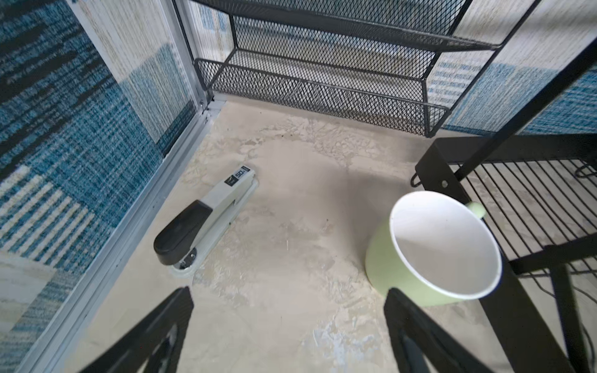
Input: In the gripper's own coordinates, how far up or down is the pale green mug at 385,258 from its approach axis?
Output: down 2.0 inches
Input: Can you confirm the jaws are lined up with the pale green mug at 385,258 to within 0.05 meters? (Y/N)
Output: N
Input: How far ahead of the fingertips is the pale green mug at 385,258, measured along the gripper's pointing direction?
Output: 2.9 inches
